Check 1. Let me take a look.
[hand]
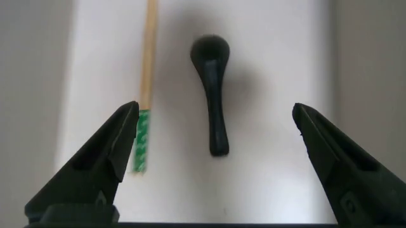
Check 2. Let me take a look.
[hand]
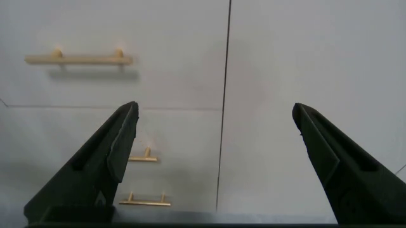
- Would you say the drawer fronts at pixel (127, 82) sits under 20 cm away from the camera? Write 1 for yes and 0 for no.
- 0
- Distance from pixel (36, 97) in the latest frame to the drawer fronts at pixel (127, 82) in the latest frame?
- 16.0 cm
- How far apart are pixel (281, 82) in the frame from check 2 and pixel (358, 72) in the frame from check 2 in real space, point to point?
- 10.7 cm
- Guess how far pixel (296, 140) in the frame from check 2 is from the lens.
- 41.5 cm
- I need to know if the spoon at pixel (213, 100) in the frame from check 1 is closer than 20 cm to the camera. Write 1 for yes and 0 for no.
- 0
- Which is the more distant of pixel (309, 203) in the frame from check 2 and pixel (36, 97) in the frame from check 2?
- Pixel (309, 203) in the frame from check 2
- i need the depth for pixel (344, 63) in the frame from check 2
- 28.3 cm
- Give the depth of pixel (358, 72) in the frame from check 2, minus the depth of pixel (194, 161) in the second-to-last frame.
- 4.2 cm
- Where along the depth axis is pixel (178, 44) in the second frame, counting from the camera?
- 27.0 cm
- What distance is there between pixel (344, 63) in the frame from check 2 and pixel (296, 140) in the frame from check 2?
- 18.1 cm
